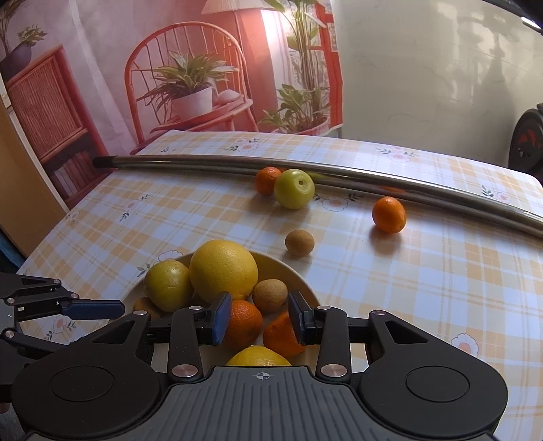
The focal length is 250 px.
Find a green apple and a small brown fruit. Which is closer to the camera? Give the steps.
Green apple: at (295, 187), depth ≈ 27.5 cm
Small brown fruit: at (298, 241), depth ≈ 24.0 cm
Compare the depths: 24.0 < 27.5
Closer: small brown fruit
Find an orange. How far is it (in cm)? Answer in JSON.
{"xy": [389, 212], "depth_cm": 23.2}
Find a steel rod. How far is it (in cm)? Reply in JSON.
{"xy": [408, 189], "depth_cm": 25.9}
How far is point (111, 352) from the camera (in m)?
0.06
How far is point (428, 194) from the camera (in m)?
0.25
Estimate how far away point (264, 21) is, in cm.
65.2
